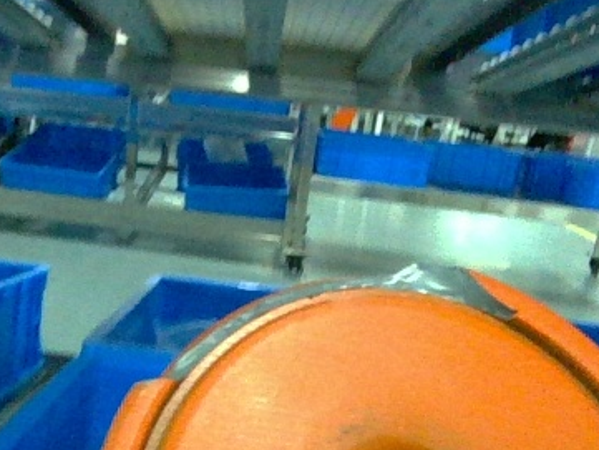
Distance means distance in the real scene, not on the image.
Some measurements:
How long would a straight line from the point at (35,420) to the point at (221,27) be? 58.1 centimeters
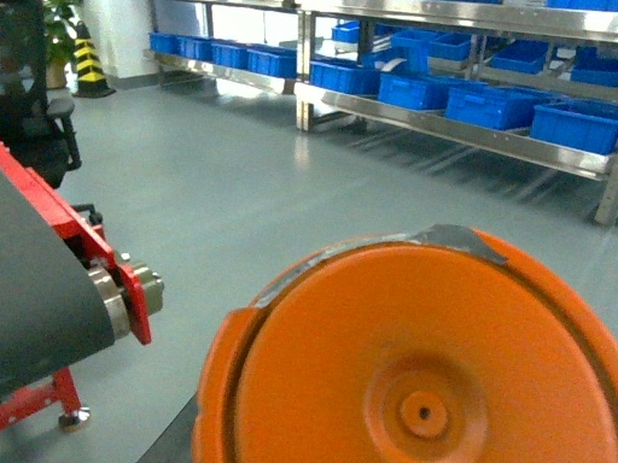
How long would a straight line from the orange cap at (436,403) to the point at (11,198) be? 72.2 centimeters
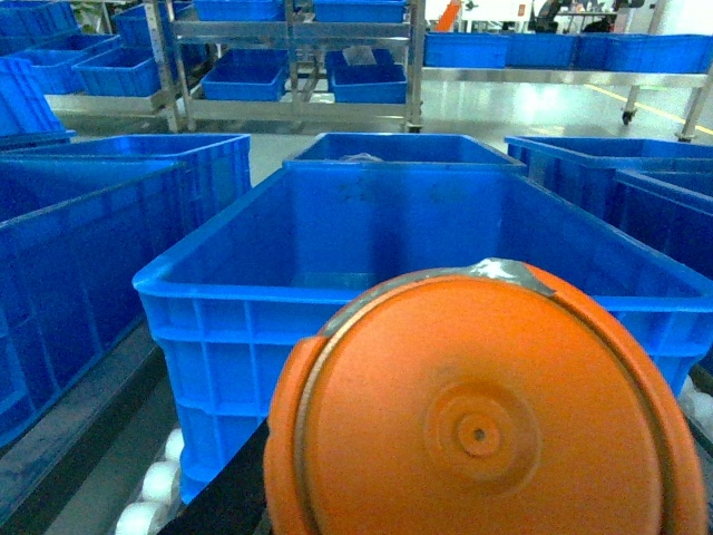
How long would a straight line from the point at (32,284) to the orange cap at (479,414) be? 40.8 centimeters
